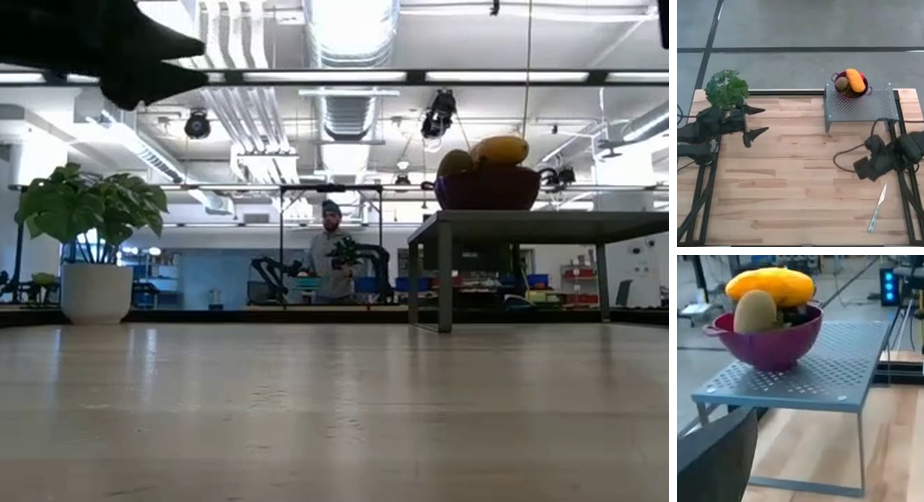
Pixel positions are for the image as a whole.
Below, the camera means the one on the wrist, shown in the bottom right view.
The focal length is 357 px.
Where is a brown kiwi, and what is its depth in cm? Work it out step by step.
Pixel: (753, 312)
Endpoints: (734, 313), (775, 309)
Span in the image = √((775 − 734)² + (313 − 309)²) = 41 px
Actual span ≈ 5.4 cm
Depth = focal length × actual span / span in the image = 357 × 5.4 / 41 = 47.0 cm
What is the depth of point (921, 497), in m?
0.44
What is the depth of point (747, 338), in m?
0.42
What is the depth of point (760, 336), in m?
0.42
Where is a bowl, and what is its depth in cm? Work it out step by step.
Pixel: (767, 339)
Endpoints: (723, 344), (817, 336)
Span in the image = √((817 − 723)² + (344 − 336)²) = 94 px
Actual span ≈ 11.8 cm
Depth = focal length × actual span / span in the image = 357 × 11.8 / 94 = 44.8 cm
